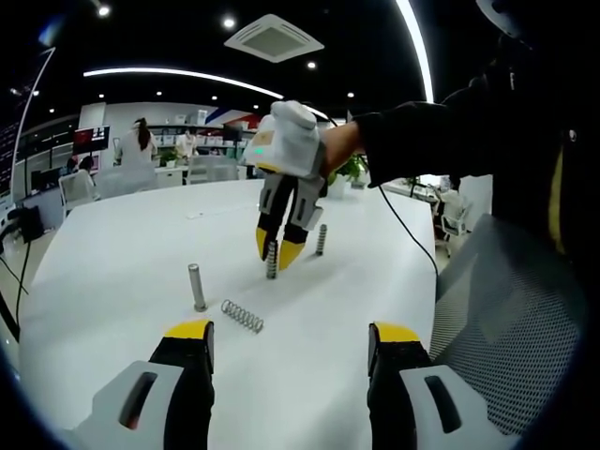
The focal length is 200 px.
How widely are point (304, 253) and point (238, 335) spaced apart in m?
0.218

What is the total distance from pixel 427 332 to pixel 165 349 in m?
0.268

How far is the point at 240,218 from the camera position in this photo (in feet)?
1.730

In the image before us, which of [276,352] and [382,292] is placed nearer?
[276,352]

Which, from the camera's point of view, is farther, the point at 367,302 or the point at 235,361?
the point at 367,302

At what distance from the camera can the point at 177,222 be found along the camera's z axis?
44.7cm

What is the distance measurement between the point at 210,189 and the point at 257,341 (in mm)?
888

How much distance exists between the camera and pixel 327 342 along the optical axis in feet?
0.595

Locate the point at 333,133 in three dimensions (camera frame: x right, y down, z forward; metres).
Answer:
(0.048, -0.127, 0.228)

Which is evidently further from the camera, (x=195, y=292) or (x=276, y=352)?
(x=195, y=292)

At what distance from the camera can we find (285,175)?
246 millimetres

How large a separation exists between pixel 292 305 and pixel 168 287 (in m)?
0.170

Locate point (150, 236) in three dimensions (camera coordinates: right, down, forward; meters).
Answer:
(-0.320, 0.008, 0.353)

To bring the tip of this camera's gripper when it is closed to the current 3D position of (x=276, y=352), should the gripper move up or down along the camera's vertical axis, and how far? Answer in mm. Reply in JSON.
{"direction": "down", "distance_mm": 56}

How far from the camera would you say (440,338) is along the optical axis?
18.6 centimetres

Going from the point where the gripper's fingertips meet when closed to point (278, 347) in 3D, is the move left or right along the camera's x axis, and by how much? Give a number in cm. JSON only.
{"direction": "left", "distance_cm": 2.0}

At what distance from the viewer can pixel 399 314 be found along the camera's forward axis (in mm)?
224

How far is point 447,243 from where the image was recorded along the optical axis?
8.997ft

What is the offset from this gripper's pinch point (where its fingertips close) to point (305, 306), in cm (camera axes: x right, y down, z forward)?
(0.8, 3.2, 11.9)

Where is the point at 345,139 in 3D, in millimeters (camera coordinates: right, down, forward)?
(63, -119, 228)

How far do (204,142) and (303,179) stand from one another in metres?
5.307

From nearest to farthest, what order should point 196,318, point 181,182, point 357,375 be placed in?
point 357,375 < point 196,318 < point 181,182

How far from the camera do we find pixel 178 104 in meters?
3.851

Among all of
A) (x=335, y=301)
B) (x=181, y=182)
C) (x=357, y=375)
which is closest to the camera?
(x=357, y=375)

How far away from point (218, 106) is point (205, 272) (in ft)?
19.521

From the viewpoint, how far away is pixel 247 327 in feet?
0.623

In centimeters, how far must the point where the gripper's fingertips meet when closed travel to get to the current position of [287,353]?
7.6
